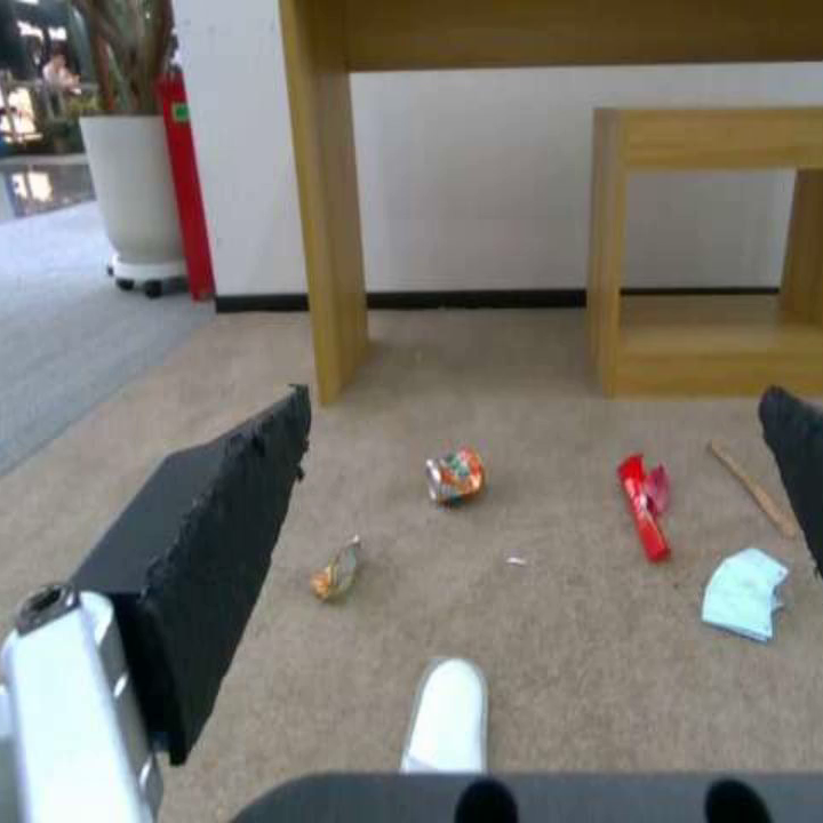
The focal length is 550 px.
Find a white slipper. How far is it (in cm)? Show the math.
Position in the image: (445, 741)
Opposite edges: (413, 715), (486, 716)
Size in the image = √((486 - 413)² + (716 - 715)²) = 73 px
True size ≈ 8.2 cm
Distance from the camera = focal length · true size / size in the image = 550 · 8.2 / 73 = 61.8 cm
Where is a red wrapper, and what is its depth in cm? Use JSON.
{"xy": [631, 472], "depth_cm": 97.8}
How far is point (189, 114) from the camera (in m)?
1.701
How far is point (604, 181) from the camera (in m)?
1.298
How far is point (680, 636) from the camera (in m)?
0.723
